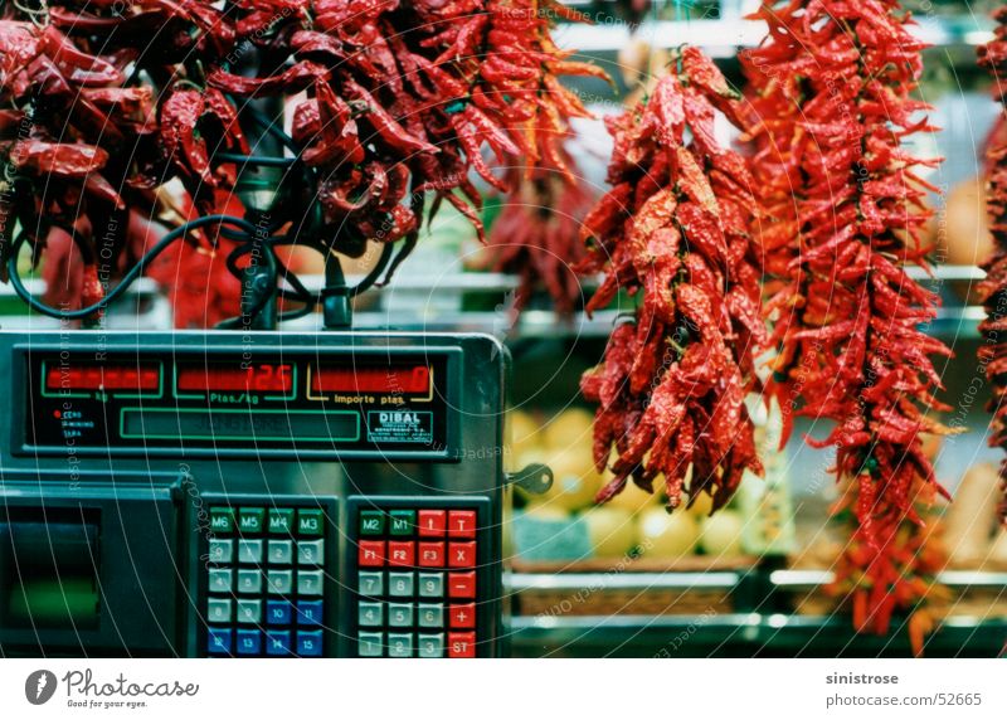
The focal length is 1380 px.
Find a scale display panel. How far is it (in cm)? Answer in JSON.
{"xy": [234, 402], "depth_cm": 88.5}
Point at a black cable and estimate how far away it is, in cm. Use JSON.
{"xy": [126, 278], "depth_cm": 93.3}
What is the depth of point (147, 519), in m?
0.886
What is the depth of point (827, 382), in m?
0.928
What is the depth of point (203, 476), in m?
0.892
